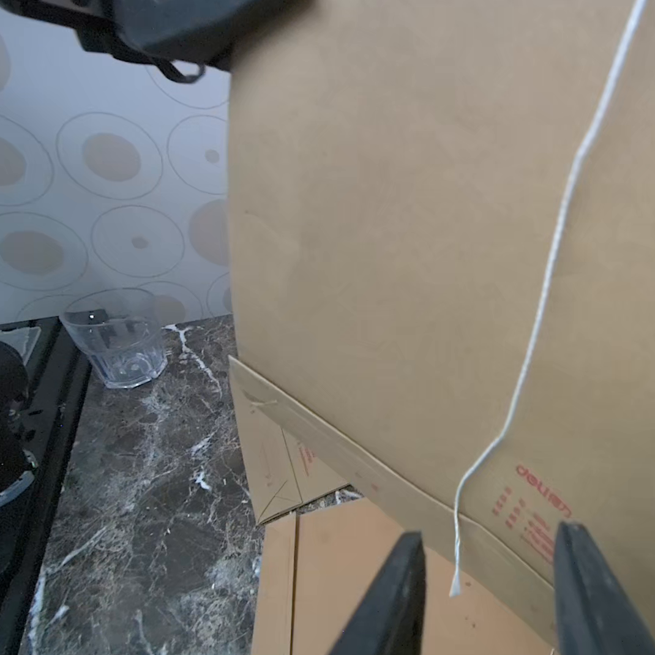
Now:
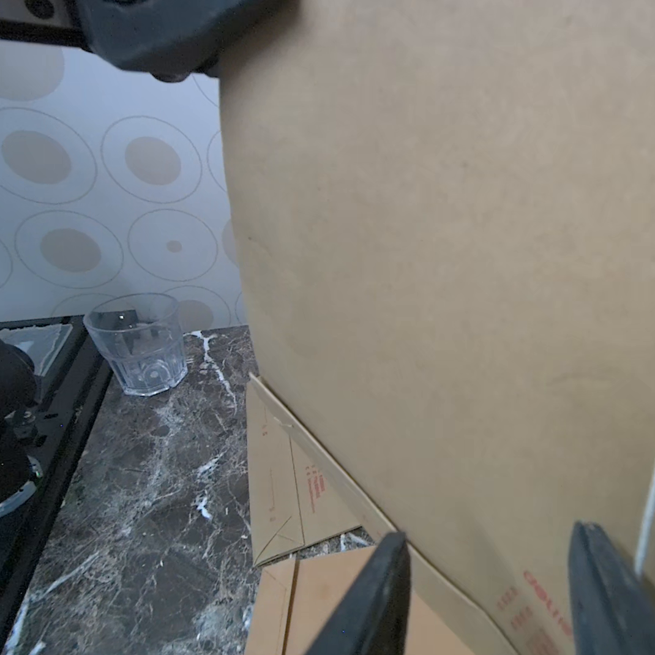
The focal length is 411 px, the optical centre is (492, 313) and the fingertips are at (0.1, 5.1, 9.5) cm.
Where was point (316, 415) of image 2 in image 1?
[308, 381]
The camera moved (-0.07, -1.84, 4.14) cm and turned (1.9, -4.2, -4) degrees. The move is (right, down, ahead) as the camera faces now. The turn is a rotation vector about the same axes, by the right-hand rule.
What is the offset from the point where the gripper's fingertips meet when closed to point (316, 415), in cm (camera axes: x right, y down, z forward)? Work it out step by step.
Same point in image 1: (308, 381)
Lens distortion: small, but non-square pixels can throw off triangulation
Depth ≈ 18.0 cm
Right of the camera ≈ -7.7 cm
Down from the camera ≈ 4.2 cm
From the fingertips = (right, down, depth) − fingertips = (-7.7, 4.2, 18.0) − (0.1, 5.1, 9.5) = (-7.8, -0.9, 8.5) cm
Between the fingers? no
